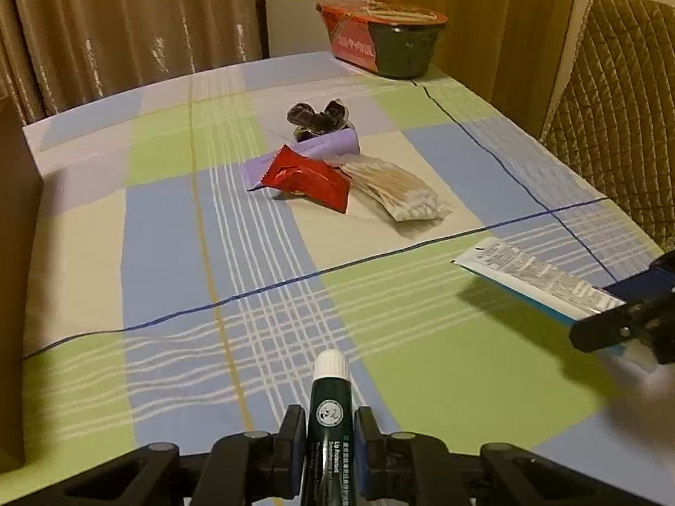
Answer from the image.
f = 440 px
Would the green tube need a longer hook than the red packet at 292,173 to pull it in to the camera?
Answer:
no
Picture a shutter sliding up over the image from the bottom. Which gets covered first: the green tube or the white cap at 331,363?
Answer:
the green tube
